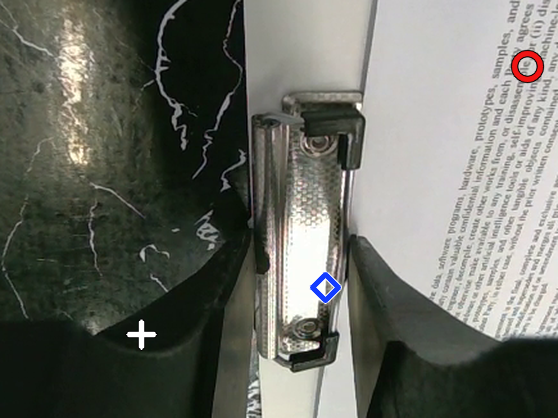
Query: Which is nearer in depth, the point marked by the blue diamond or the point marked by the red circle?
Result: The point marked by the red circle.
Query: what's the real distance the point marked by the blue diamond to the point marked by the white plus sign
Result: 9.4 centimeters.
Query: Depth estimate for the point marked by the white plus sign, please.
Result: 7.6 centimeters.
